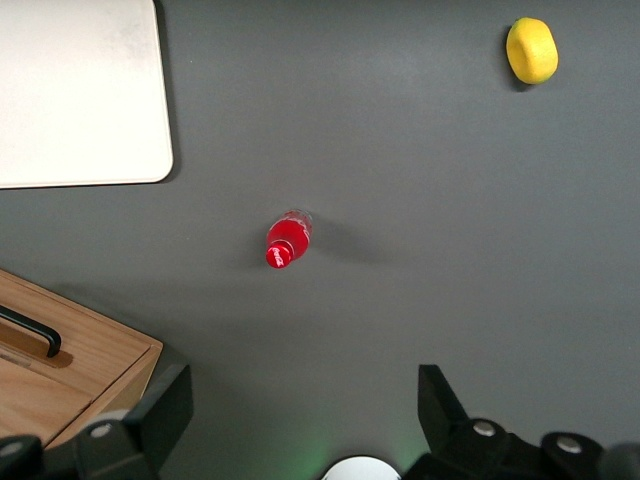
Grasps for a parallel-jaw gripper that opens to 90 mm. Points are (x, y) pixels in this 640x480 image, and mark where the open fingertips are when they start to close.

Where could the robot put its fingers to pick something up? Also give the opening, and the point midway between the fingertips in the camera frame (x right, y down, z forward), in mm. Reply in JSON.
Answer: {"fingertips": [[250, 238], [317, 257]], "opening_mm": 81, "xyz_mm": [-47, 9, 451]}

